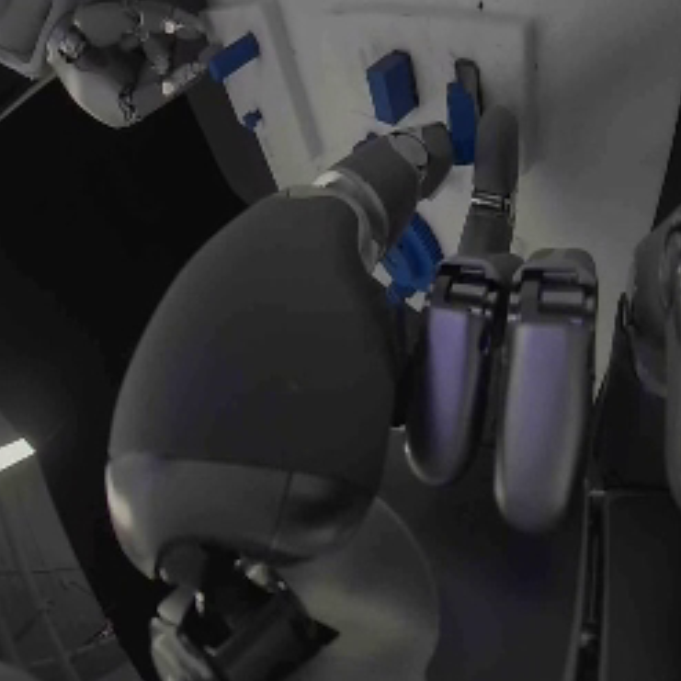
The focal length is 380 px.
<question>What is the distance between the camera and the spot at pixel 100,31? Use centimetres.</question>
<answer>about 23.1 centimetres</answer>
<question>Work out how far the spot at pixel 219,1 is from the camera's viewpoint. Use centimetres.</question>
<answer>about 26.4 centimetres</answer>
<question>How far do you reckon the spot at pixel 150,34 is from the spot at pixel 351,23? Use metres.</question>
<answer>about 0.222 metres</answer>
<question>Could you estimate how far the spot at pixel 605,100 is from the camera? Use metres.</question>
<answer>about 0.090 metres</answer>
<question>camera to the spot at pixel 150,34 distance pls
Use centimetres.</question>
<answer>about 25.6 centimetres</answer>
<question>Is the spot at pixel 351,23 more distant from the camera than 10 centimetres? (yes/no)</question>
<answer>yes</answer>
